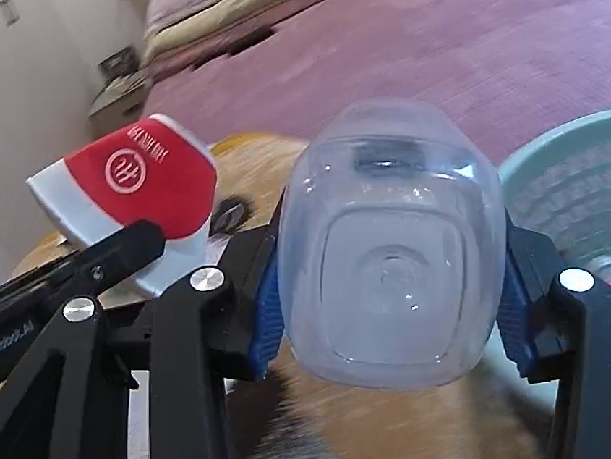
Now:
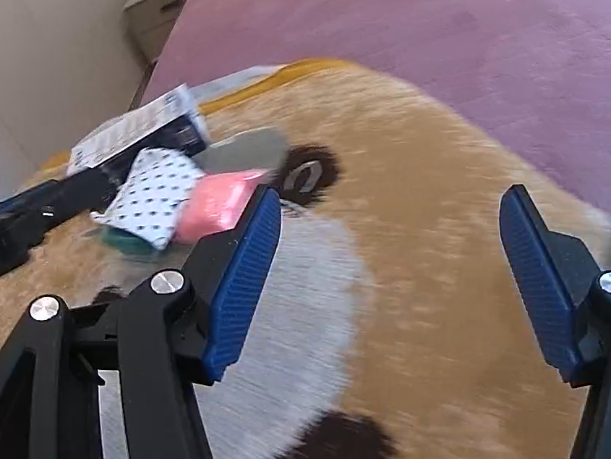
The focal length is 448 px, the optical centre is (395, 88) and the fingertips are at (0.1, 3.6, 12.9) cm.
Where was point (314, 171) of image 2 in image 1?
[238, 212]
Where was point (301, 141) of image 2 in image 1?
[228, 194]
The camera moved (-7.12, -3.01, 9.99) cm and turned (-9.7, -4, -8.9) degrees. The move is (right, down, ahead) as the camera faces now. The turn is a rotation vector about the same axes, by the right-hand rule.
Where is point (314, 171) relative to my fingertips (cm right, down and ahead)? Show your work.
In image 1: (238, 212)
Lens distortion: too large to triangulate
Depth ≈ 29.8 cm
Right of the camera ≈ -5.5 cm
Down from the camera ≈ 5.7 cm
From the fingertips = (right, down, depth) − fingertips = (-5.5, 5.7, 29.8) − (0.1, 3.6, 12.9) = (-5.6, 2.1, 16.9) cm
Between the fingers? no
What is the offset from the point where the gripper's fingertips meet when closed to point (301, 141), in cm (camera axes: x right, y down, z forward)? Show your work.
In image 1: (228, 194)
Lens distortion: too large to triangulate
Depth ≈ 32.0 cm
Right of the camera = (x − centre x) × depth / focal length = (301 − 395) × 32.0 / 448 = -6.7 cm
Down from the camera = (y − centre y) × depth / focal length = (141 − 88) × 32.0 / 448 = 3.8 cm
From the fingertips = (right, down, depth) − fingertips = (-6.7, 3.8, 32.0) − (0.1, 3.6, 12.9) = (-6.8, 0.2, 19.1) cm
Between the fingers? no
